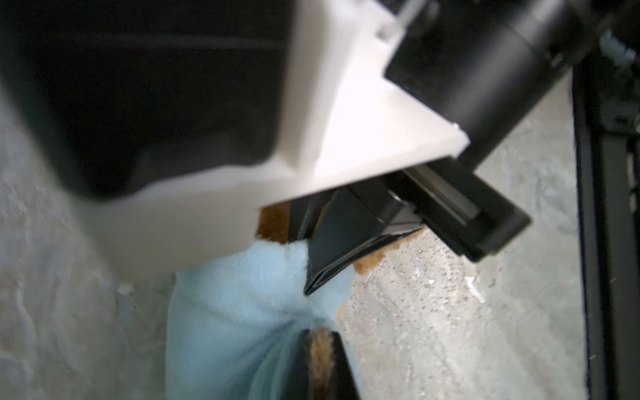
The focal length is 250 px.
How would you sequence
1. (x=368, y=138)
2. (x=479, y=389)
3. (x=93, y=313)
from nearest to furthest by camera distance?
(x=368, y=138) → (x=479, y=389) → (x=93, y=313)

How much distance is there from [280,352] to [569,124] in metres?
0.325

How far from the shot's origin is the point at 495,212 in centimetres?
6.7

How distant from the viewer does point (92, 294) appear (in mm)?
233

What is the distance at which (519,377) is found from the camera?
19.9 centimetres

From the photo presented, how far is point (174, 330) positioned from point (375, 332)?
16.1cm

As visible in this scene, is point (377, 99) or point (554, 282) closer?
point (377, 99)

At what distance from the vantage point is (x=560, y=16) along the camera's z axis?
2.75 inches

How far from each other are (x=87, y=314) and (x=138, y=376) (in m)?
0.076

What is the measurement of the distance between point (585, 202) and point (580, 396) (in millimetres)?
149

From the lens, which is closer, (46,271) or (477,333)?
(477,333)

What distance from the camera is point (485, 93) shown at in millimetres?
76

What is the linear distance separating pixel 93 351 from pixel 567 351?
0.403 m

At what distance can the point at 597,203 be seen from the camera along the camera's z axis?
228mm

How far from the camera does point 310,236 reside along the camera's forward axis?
12.1cm

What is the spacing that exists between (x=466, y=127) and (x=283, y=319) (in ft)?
0.319

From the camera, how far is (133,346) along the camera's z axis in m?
0.220

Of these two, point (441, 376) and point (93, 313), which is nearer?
point (441, 376)

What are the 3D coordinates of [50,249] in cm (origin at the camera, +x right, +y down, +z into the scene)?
(-27.4, 4.6, 24.7)

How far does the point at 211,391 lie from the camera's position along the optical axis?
9.8cm

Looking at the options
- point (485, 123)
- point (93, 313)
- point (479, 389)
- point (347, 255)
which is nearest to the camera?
point (485, 123)

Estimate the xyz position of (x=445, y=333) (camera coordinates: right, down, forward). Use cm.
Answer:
(10.4, 10.4, 20.9)

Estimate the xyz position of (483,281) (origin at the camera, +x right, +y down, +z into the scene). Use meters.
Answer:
(0.141, 0.066, 0.217)
